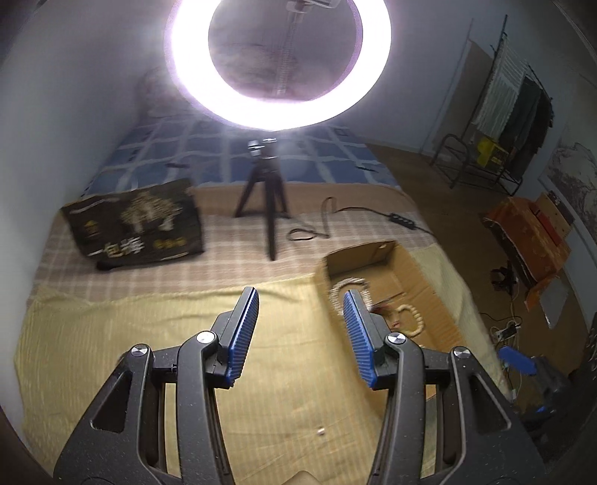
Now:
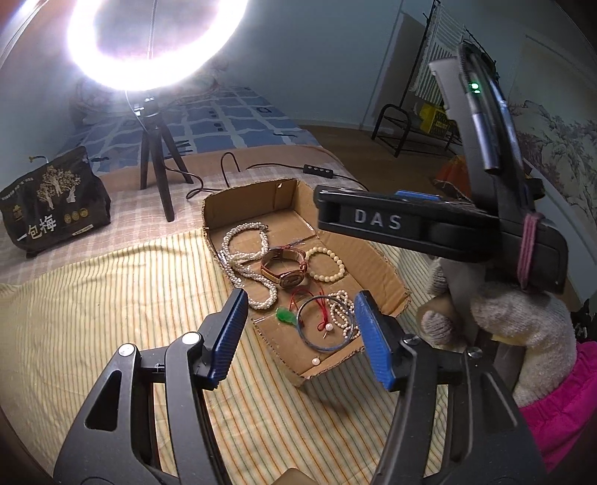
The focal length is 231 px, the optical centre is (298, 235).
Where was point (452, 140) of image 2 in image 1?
[503, 175]
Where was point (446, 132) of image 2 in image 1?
[500, 167]
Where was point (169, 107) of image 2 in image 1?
hidden
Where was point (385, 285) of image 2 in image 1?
[451, 344]
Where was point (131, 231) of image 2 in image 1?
[233, 268]
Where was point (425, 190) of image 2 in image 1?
[475, 228]
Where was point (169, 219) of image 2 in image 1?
[271, 259]
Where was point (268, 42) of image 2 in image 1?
hidden
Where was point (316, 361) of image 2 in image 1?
hidden
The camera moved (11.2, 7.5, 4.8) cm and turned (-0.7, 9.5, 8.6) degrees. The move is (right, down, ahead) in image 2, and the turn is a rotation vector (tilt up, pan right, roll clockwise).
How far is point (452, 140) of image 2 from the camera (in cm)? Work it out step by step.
Match in image 1: (503, 175)
Lens distortion: too large to triangulate
Estimated depth ~ 208.7 cm
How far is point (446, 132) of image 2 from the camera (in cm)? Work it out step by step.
Match in image 1: (500, 167)
Lens distortion: too large to triangulate
Estimated depth ~ 181.2 cm
